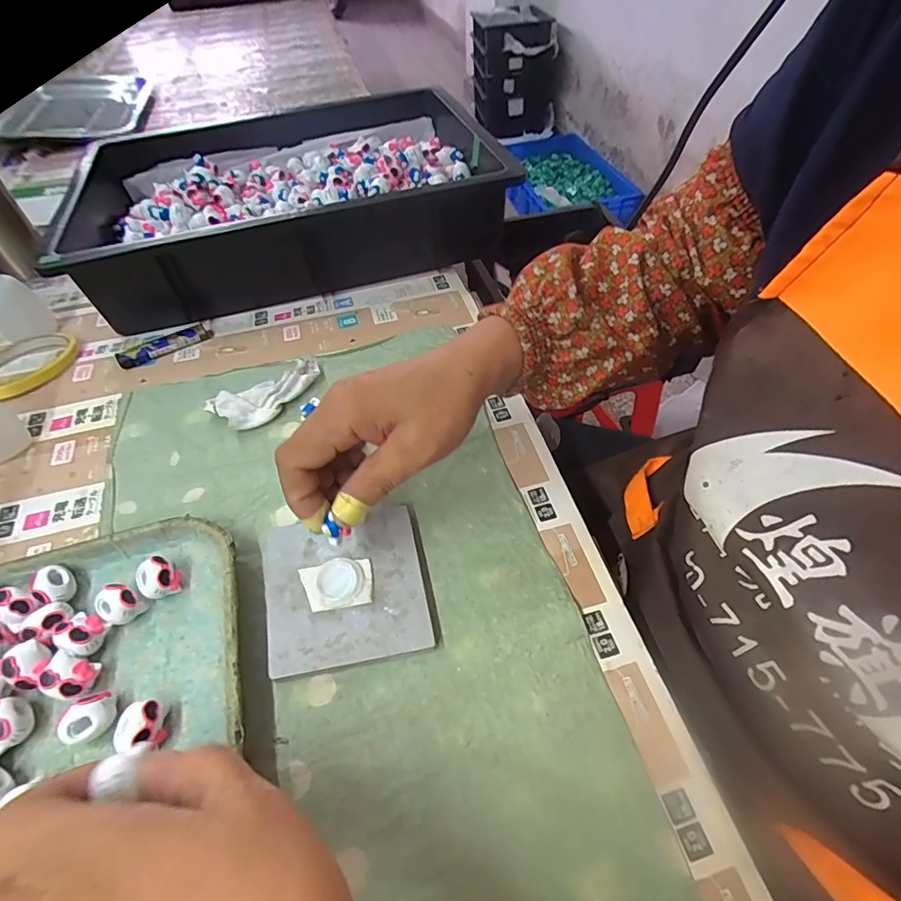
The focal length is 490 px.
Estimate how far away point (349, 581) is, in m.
0.308
